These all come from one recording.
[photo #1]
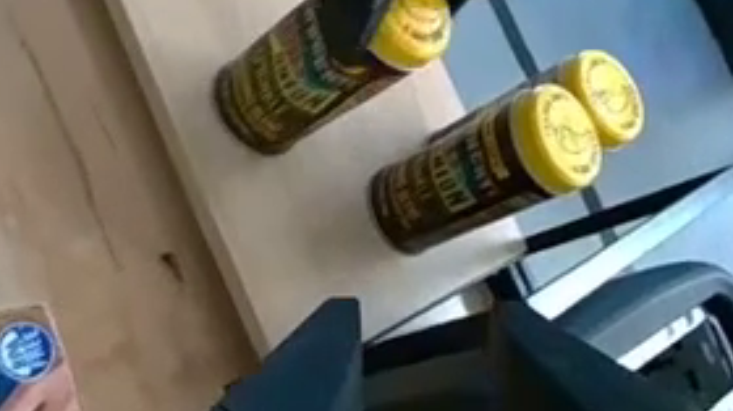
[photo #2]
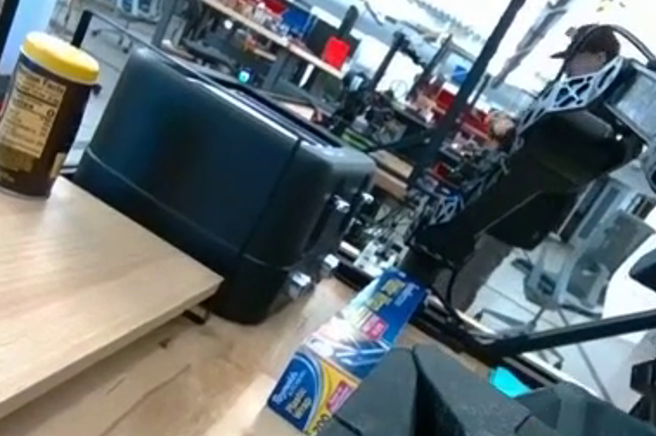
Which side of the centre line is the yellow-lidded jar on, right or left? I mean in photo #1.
right
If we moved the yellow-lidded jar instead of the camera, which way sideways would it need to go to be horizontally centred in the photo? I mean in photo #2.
right
